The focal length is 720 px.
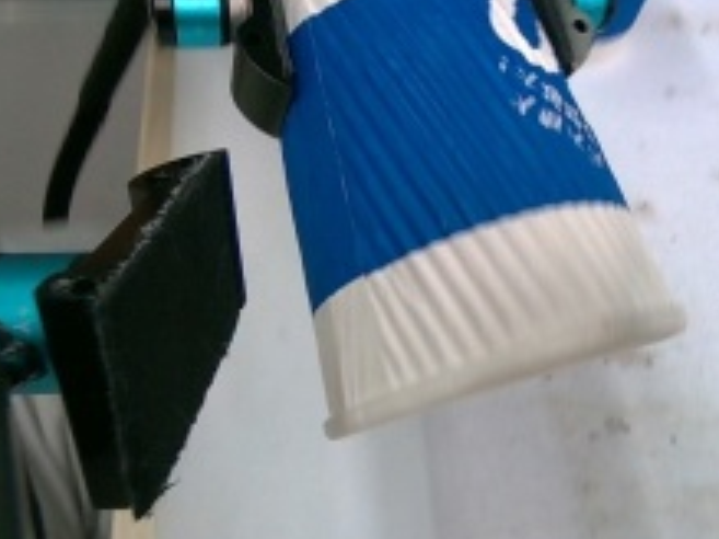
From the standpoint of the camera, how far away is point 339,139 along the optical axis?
0.432 feet

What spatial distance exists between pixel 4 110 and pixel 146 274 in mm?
1424

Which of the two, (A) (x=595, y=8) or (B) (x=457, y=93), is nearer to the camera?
(B) (x=457, y=93)

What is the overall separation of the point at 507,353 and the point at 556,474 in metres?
0.155

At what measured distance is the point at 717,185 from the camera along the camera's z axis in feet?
1.049

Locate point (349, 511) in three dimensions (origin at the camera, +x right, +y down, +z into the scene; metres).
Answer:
(-0.002, 0.080, 0.244)

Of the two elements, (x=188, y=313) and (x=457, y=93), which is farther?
(x=457, y=93)

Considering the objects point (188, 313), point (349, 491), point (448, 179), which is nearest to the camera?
point (188, 313)

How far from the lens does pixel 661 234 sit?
0.304 metres

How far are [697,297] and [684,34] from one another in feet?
0.593

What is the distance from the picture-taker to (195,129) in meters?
0.345

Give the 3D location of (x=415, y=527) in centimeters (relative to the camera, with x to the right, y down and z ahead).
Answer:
(1.9, 8.5, 24.0)

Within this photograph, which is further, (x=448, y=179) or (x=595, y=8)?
(x=595, y=8)

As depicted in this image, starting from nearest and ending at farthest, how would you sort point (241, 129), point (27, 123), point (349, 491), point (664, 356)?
point (349, 491), point (664, 356), point (241, 129), point (27, 123)

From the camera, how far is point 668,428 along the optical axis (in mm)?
255

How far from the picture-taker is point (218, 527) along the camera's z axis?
24.3cm

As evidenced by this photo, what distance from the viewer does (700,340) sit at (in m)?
0.275

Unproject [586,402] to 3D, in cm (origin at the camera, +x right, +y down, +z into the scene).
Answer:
(8.5, 5.0, 26.2)

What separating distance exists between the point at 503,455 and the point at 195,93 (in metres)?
0.229

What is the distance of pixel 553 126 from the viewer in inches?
5.05

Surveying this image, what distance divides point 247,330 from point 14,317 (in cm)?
20.0

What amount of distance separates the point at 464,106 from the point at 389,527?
6.36 inches

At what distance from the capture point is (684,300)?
28.5cm
